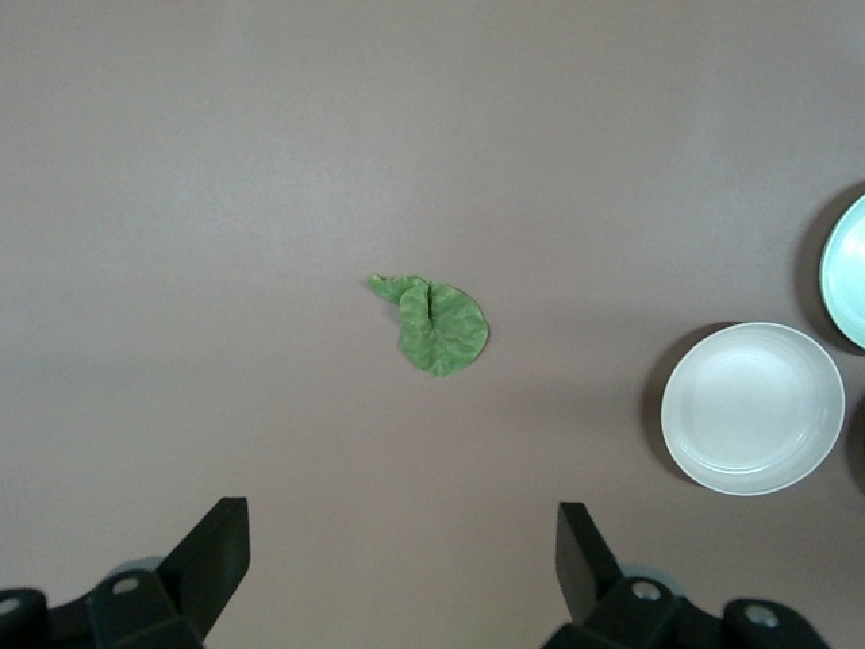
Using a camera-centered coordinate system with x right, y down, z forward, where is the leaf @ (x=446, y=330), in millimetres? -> (11, 0, 595)
